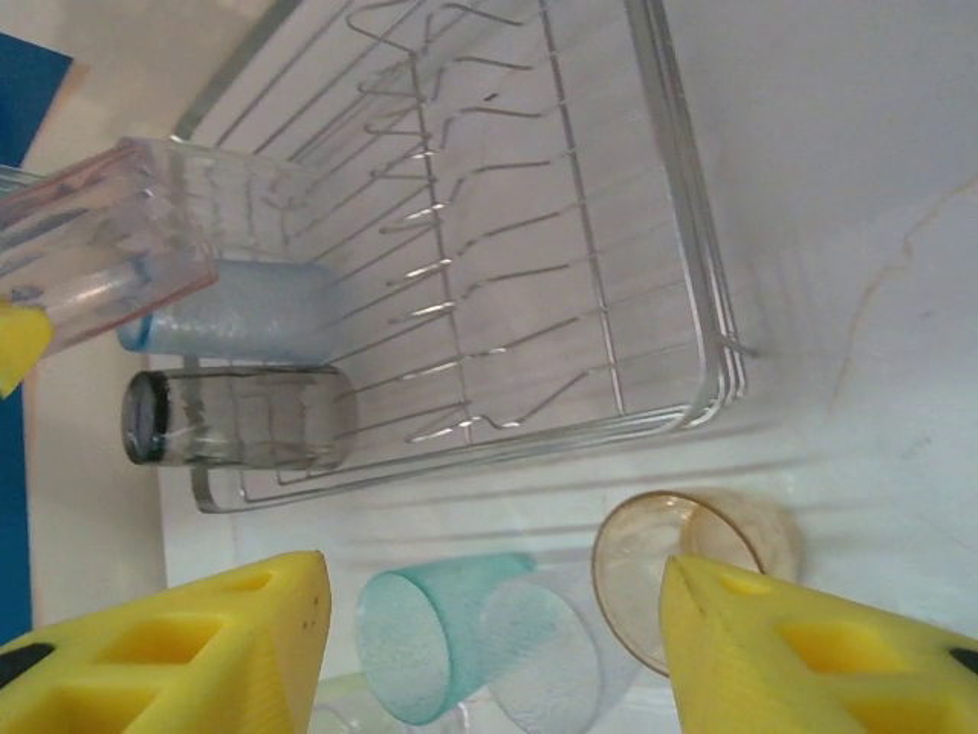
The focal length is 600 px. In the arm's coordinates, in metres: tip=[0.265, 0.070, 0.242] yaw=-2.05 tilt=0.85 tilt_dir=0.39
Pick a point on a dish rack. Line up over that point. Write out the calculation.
Dish rack: at (505, 210)
Where the gripper would land: (830, 462)
Error right in the image ≈ -0.185 m
Error up in the image ≈ 0.148 m
Image right, in the arm's axes = (cos(yaw), sin(yaw)) = (cos(-2.05), sin(-2.05)) = (-0.461, -0.887)
Image up, in the arm's axes = (-sin(yaw), cos(yaw)) = (0.887, -0.461)
Move = error right · image right + error up · image up = -0.185 · (-0.461, -0.887) + 0.148 · (0.887, -0.461) = (0.217, 0.096) m
New position = tip + move = (0.265, 0.070) + (0.217, 0.096) = (0.482, 0.166) m
Distance to move = √(0.217² + 0.096²) = 0.237 m
Already lined up (within 0.02 m)? 0.237 ≥ 0.02, so no
